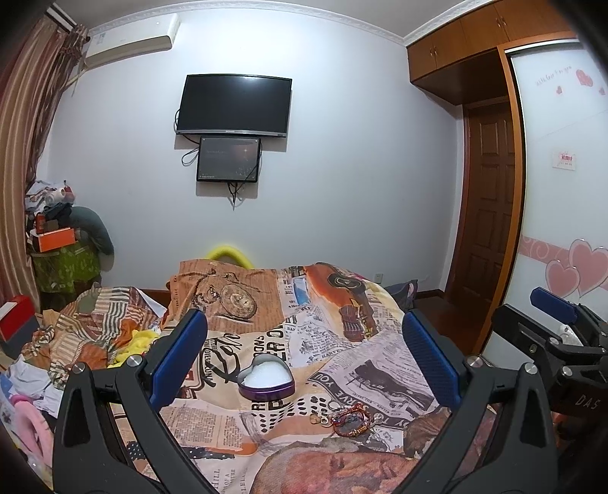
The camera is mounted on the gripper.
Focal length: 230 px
Query: Is the spot at pixel (429, 77) at a shallower depth than the spot at pixel (412, 407)? Answer yes or no.
Result: no
Query: Is the distance from the camera to the spot at pixel (290, 256) smaller than the distance from the camera to the spot at pixel (324, 331)? Answer yes or no.
Result: no
Query: please estimate depth for the spot at pixel (157, 316)
Give it in inches. No need to be exact.
Result: 33
Query: Can you tell how far the spot at pixel (345, 420) is from the camera in inches? No need to be exact.
Result: 11
Query: Give me the range from the camera to the spot at pixel (336, 237). Give it in inches. No need to be exact.
Result: 68
Query: Could you tell me how far apart the spot at pixel (345, 420) and the spot at pixel (429, 77) really are in inches? No need to be exact.
Result: 88
Query: Quick check: how far is the spot at pixel (412, 407) from the spot at pixel (336, 237) in inches? No need to be exact.
Result: 59
